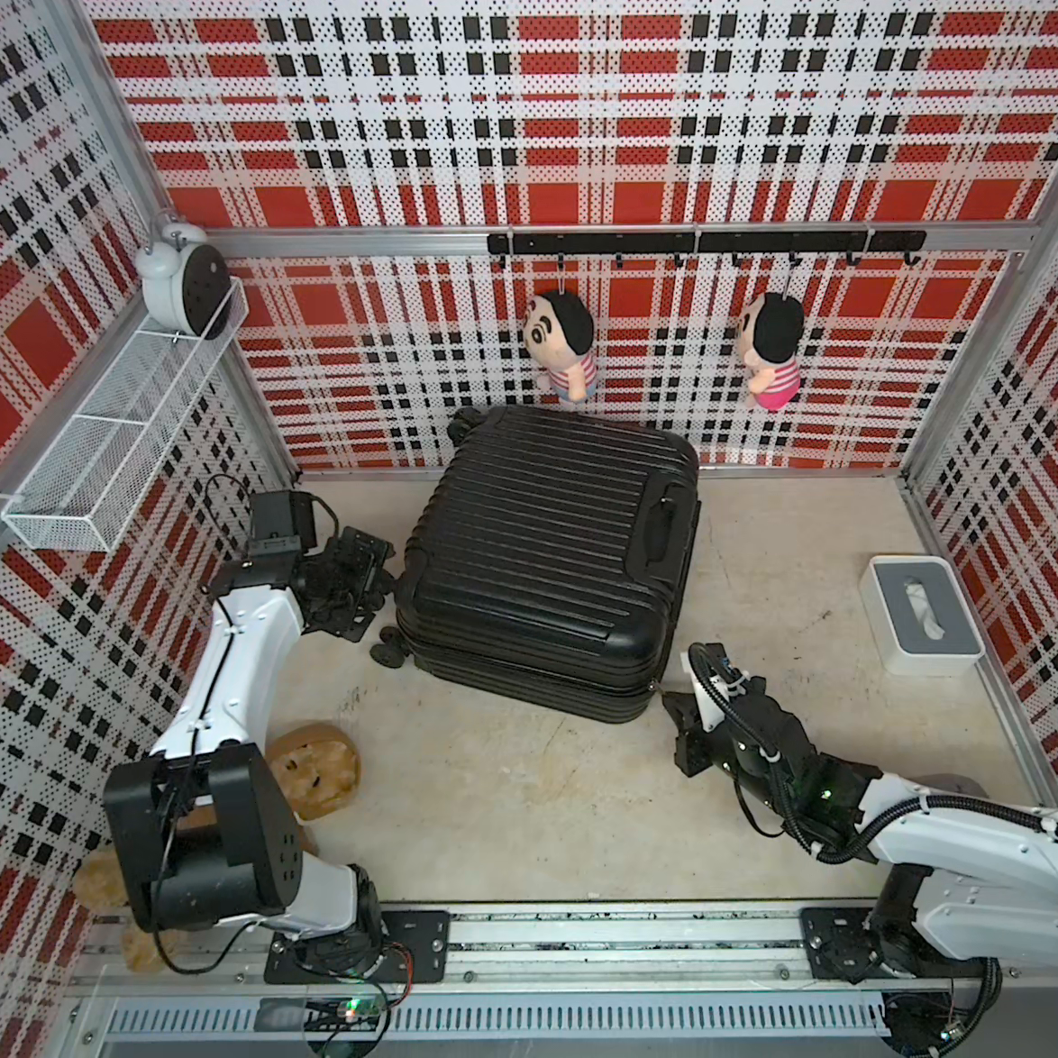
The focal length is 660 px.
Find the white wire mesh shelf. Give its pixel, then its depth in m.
(90, 484), 0.705 m
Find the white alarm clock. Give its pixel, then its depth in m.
(186, 280), 0.795 m
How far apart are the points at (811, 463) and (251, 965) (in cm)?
115.7
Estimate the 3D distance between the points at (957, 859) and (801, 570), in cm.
60.7
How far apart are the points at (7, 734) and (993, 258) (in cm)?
135.7
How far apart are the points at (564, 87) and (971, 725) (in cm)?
98.6
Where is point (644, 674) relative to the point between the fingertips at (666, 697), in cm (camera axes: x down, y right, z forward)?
-3.2, -2.8, -0.9
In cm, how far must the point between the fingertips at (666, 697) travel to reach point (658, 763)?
11.5
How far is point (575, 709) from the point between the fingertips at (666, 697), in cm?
13.7
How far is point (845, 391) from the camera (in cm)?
116.5
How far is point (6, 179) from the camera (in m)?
0.67
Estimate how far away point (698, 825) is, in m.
0.84
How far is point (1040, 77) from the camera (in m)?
0.79
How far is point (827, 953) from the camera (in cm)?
74.1
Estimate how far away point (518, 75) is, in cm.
77.6
